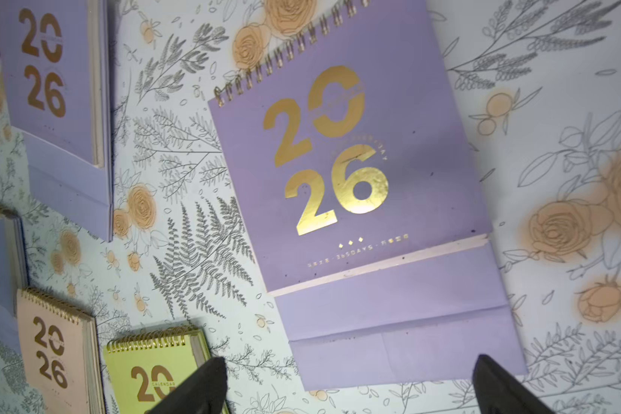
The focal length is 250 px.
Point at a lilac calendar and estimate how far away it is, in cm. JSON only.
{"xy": [352, 195], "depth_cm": 16.2}
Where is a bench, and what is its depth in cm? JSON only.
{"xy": [566, 58], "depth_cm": 11.9}
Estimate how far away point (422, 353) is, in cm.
16.4
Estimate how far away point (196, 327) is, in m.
0.237
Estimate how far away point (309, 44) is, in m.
0.161
